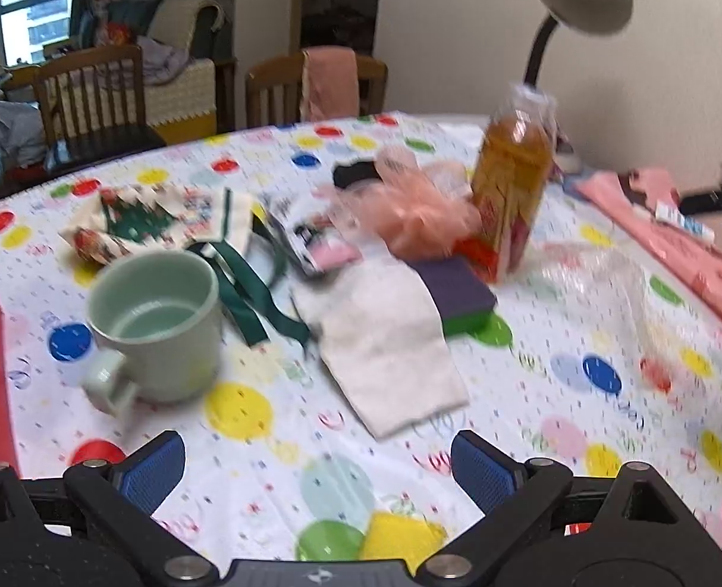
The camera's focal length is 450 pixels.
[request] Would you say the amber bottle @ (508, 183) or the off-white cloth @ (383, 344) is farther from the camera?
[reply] The amber bottle
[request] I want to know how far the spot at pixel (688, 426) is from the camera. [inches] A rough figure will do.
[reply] 12 in
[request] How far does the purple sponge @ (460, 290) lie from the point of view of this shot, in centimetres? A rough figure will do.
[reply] 36 cm
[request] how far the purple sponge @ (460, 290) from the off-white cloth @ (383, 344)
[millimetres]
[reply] 90 mm
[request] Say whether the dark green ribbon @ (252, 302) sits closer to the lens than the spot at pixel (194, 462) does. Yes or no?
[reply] No
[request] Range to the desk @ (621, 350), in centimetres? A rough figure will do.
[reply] 38 cm
